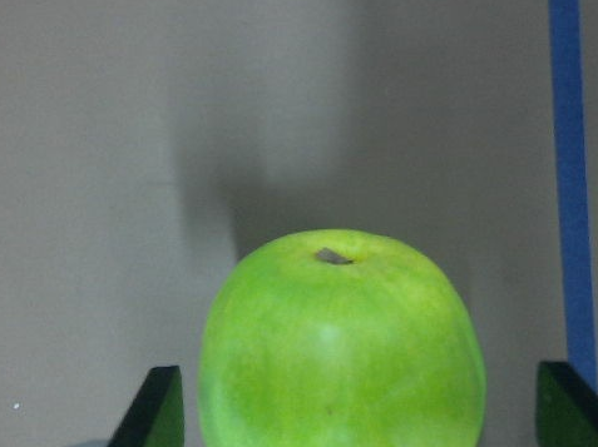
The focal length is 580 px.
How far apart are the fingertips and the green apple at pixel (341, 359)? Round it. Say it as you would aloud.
Two centimetres
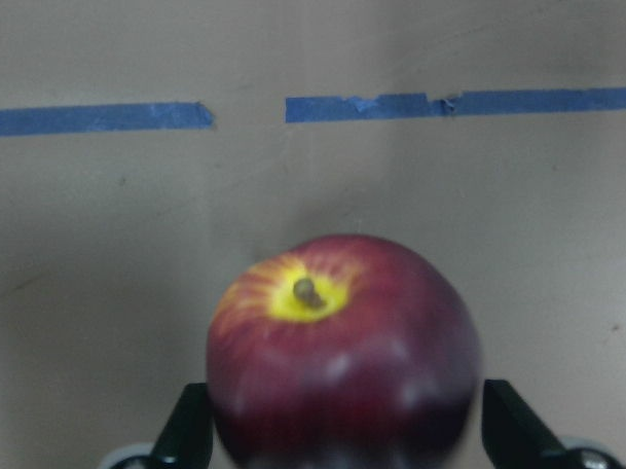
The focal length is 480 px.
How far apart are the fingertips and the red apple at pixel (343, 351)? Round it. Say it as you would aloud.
Two centimetres
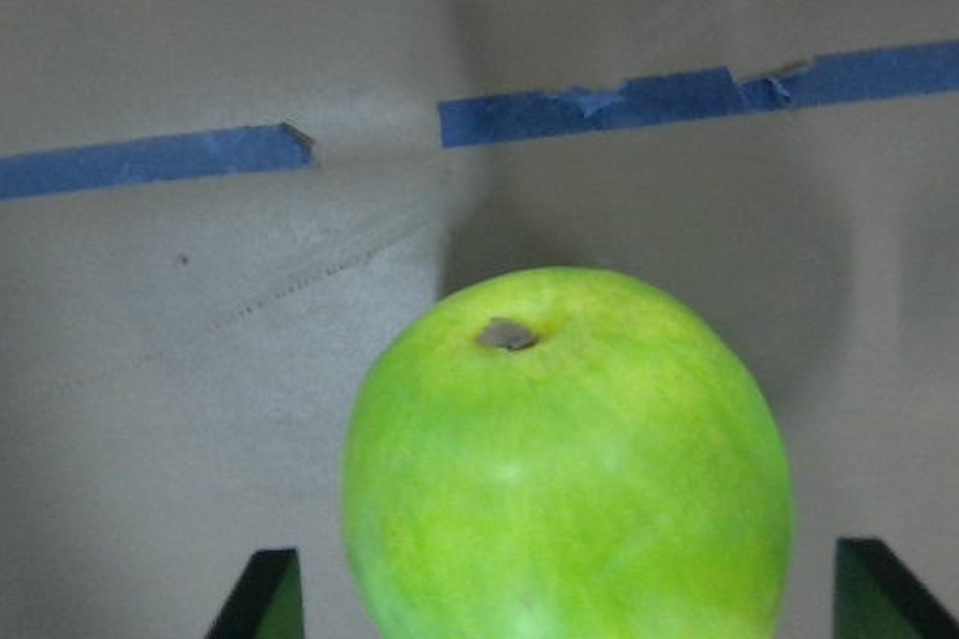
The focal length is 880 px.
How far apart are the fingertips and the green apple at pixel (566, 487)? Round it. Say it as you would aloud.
Three centimetres
